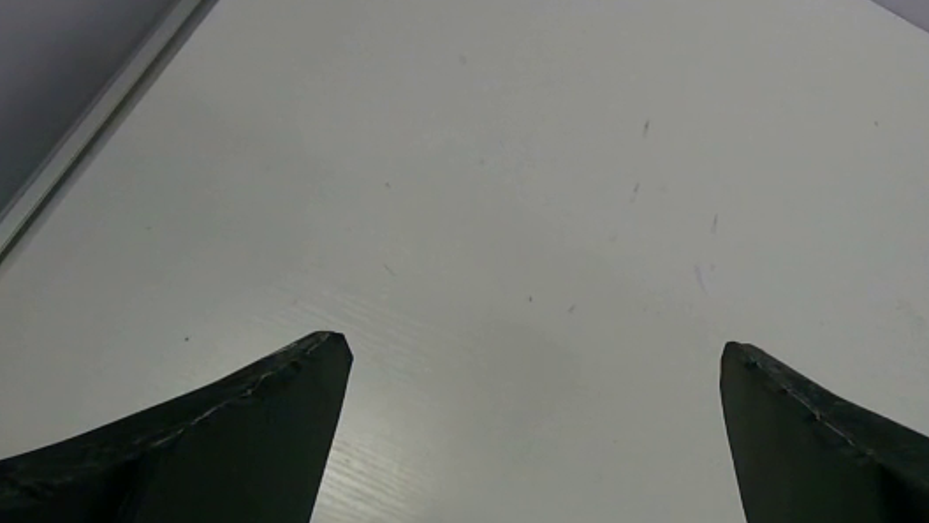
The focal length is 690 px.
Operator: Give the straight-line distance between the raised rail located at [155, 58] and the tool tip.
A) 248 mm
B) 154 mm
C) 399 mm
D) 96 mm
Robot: C
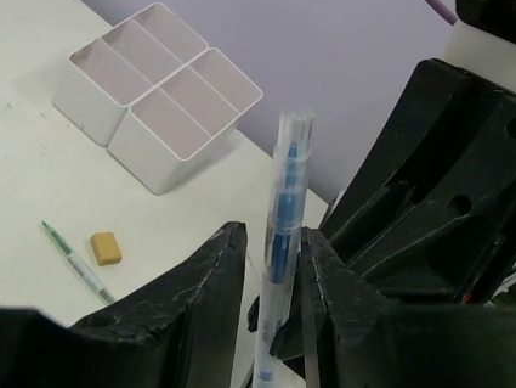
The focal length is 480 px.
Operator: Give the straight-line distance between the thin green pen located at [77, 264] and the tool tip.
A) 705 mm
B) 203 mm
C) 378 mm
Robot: C
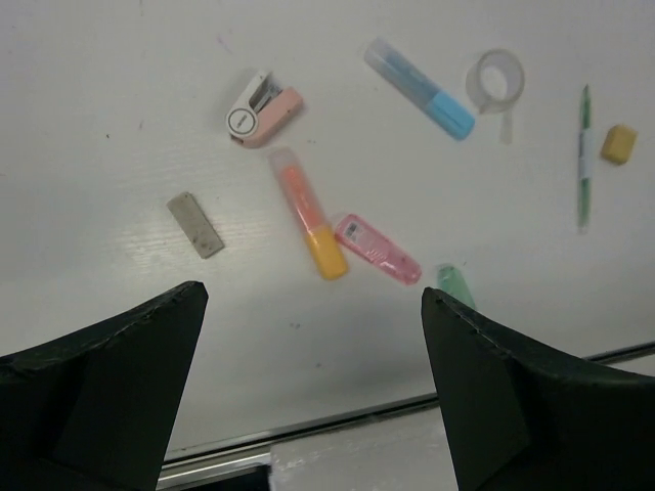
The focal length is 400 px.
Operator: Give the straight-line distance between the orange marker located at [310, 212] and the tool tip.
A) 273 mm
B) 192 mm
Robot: B
